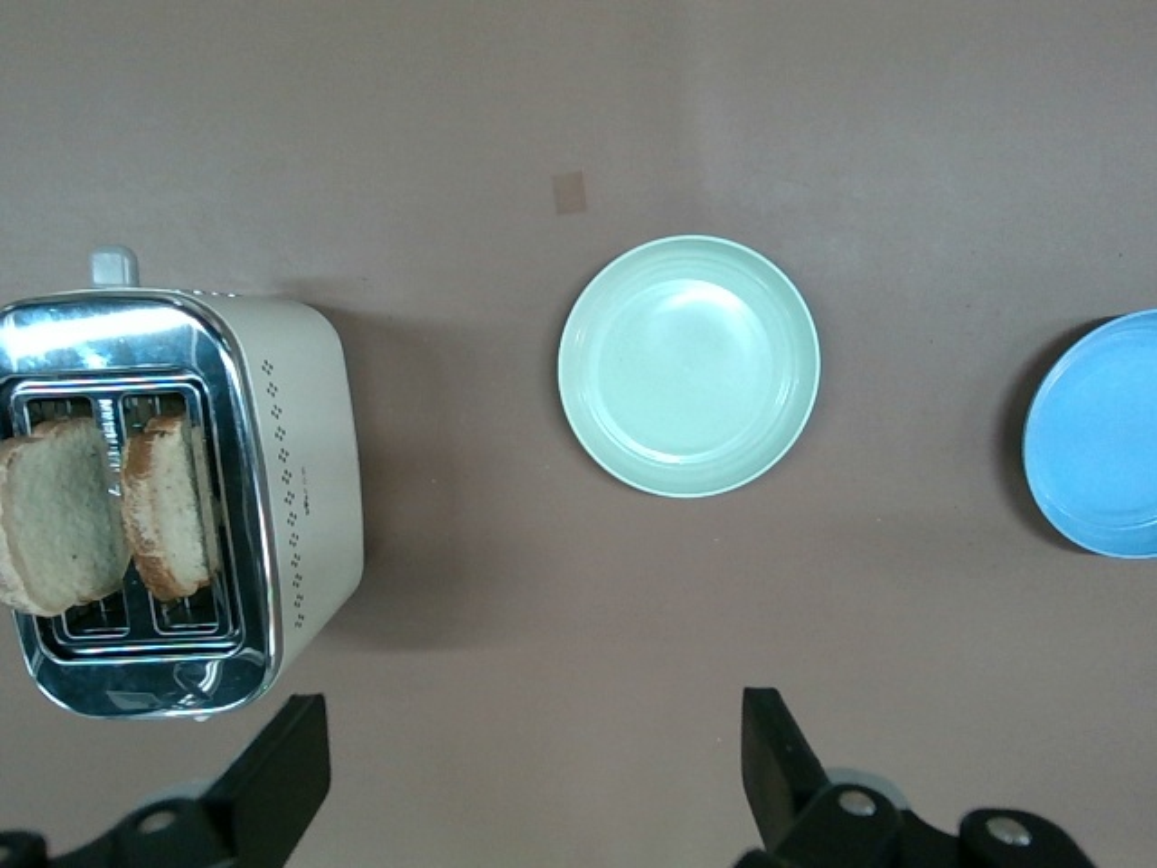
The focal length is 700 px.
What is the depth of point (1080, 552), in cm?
58.0
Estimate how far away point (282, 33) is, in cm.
51.6
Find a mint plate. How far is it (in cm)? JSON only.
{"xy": [687, 362], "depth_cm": 54.8}
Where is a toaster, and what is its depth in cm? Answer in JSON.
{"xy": [299, 471], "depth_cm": 44.0}
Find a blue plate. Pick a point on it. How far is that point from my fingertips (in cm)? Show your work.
Where the fingertips would meet: pixel (540, 706), depth ≈ 16.4 cm
Blue plate: pixel (1103, 434), depth ≈ 55.7 cm
Forward = object depth - fingertip depth = 55.7 - 16.4 = 39.3 cm
Right of the fingertips ≈ 42.7 cm
Down from the fingertips ≈ -6.8 cm
Distance = sqrt(forward^2 + right^2 + down^2) = sqrt(39.3^2 + 42.7^2 + (-6.8)^2) = 58.4 cm
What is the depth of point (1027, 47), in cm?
51.7
